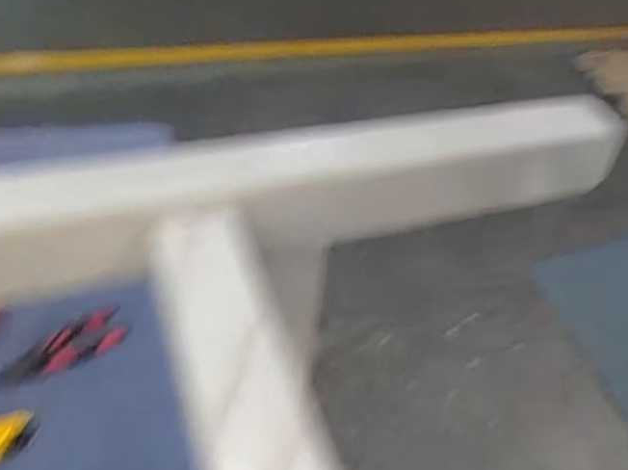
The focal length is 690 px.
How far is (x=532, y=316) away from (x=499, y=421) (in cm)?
36.2

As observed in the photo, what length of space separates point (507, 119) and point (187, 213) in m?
0.148

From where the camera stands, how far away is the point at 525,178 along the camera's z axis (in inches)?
11.87

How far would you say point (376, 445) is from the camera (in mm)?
1539

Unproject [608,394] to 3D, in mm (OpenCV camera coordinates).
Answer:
(734, 400, 1759)

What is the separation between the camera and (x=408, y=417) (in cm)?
159.4

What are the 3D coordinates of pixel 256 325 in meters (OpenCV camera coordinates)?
(-0.018, 0.028, 0.214)

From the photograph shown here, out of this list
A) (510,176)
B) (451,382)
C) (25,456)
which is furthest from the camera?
(451,382)

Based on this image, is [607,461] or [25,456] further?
[607,461]

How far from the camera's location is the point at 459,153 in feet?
0.921

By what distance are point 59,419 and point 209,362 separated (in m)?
0.602

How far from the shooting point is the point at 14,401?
2.439 feet

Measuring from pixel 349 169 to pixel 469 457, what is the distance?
1.424 m

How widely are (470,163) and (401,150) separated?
0.028 meters

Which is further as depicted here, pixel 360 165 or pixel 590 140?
pixel 590 140

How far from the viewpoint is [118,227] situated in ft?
0.799

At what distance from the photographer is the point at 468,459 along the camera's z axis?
1550mm

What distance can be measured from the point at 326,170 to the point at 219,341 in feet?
0.295

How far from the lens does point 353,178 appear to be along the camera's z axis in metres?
0.272

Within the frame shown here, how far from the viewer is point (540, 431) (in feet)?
5.347

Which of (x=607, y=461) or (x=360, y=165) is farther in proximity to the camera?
(x=607, y=461)

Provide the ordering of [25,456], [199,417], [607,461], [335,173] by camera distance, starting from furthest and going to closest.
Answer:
[607,461]
[25,456]
[335,173]
[199,417]

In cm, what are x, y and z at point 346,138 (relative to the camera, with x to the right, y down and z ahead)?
(1.3, -4.0, 28.8)
